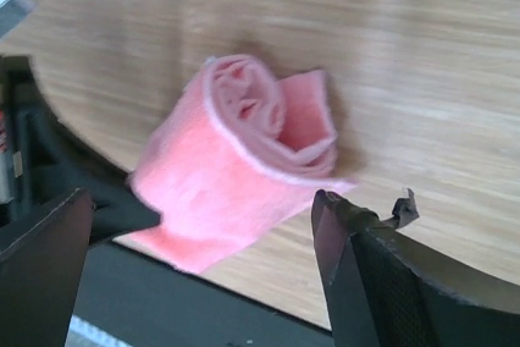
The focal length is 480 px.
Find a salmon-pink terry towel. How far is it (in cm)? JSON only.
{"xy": [243, 153], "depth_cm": 23.1}
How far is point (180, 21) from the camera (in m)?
0.287
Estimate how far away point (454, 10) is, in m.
0.216
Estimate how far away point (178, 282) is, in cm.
37.5
